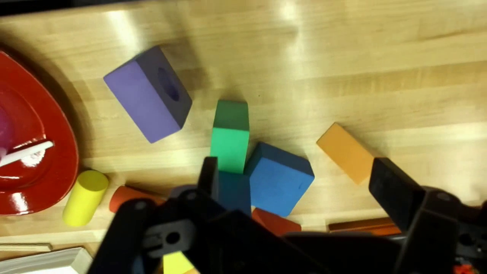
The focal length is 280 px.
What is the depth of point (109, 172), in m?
0.385
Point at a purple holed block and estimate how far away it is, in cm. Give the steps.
Pixel: (148, 95)
Edges: (129, 60), (176, 132)
Size in pixels = √((176 − 129)² + (132 − 60)²) = 86 px
True size ≈ 7.5 cm
Distance from the camera = focal length × true size / size in pixels = 280 × 7.5 / 86 = 24.4 cm
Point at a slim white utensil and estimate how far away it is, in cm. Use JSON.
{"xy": [28, 153], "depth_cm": 35.2}
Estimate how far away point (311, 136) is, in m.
0.361
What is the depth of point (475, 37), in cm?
30.3
